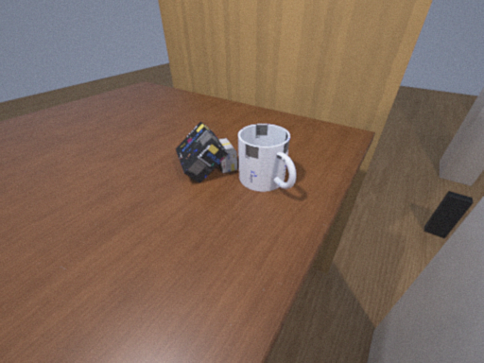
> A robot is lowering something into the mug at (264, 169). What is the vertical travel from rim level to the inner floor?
85 millimetres
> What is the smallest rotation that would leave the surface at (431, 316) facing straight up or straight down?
90 deg
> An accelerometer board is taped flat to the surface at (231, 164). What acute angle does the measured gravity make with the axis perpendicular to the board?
90 deg
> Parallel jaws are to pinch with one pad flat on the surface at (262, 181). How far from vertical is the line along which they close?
89 deg
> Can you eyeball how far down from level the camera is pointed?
38 deg
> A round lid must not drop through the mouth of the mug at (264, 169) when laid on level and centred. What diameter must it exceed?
81 millimetres
